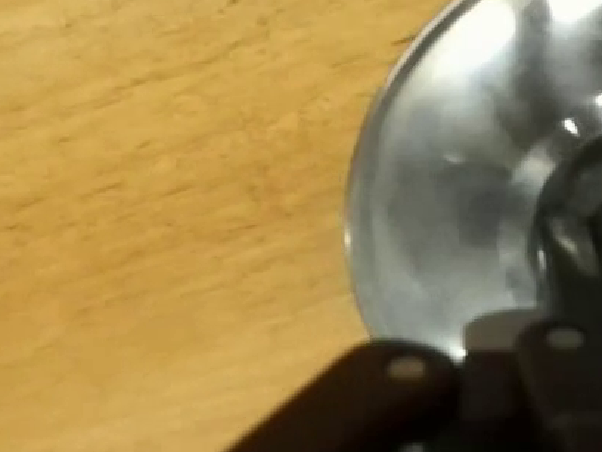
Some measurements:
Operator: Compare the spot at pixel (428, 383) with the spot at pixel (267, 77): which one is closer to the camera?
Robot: The spot at pixel (428, 383).
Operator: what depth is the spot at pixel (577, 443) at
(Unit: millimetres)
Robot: 97 millimeters.
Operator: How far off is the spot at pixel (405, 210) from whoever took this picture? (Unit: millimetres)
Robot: 183 millimeters.
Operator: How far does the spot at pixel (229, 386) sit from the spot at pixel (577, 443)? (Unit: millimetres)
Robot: 248 millimeters.
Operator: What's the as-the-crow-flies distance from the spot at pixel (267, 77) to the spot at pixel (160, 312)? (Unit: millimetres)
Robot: 80 millimeters.
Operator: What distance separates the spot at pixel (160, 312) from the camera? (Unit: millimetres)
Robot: 332 millimeters.
